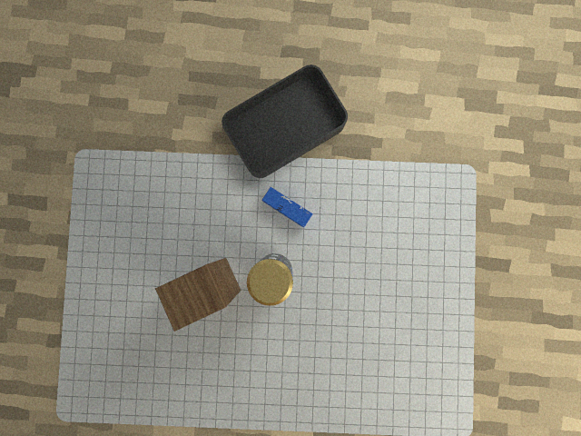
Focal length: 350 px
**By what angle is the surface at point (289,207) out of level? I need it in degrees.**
0°

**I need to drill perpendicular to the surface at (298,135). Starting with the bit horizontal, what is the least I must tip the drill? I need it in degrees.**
90°

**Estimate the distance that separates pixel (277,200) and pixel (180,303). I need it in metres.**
0.196 meters

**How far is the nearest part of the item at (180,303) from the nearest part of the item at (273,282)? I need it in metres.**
0.032 meters

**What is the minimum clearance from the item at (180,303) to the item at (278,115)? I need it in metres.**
0.130 meters

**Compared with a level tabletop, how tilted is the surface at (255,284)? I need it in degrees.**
1°

